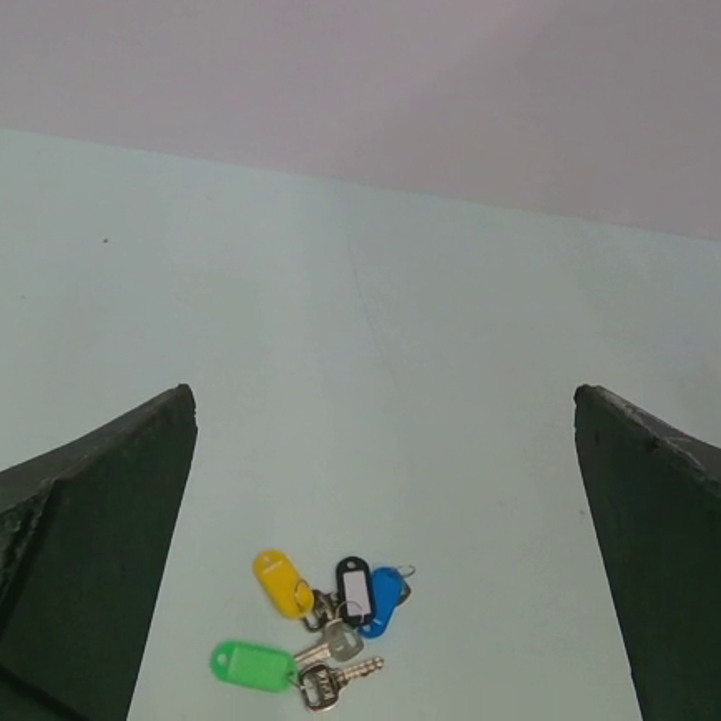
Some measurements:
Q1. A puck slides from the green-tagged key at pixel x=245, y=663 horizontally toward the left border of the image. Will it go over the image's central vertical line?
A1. No

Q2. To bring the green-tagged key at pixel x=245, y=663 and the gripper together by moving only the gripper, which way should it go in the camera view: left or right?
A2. Left

